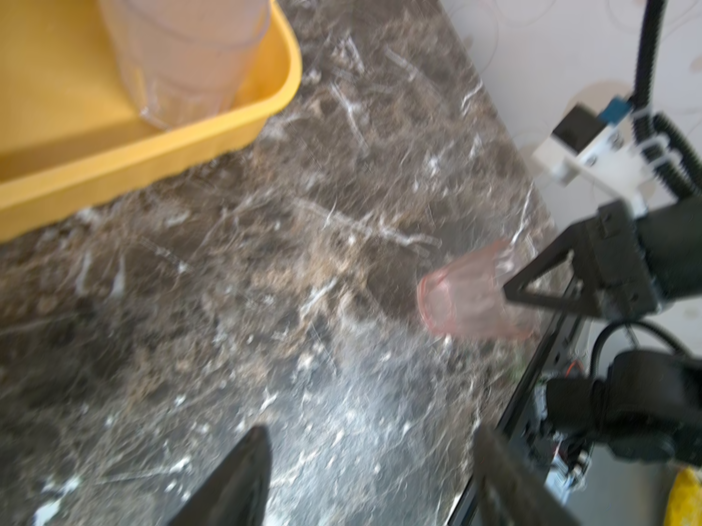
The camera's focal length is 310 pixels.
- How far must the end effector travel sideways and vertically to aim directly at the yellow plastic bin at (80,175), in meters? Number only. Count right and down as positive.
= [-0.122, -0.063]
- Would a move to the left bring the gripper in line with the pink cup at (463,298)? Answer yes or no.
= No
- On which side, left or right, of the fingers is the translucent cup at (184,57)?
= left
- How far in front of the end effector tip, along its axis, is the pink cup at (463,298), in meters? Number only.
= 0.164
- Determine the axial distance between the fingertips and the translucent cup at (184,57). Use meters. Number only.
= 0.129
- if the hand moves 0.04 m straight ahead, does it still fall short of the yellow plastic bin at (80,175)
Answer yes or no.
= Yes
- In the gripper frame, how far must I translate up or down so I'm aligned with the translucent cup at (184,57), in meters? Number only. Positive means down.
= -0.108
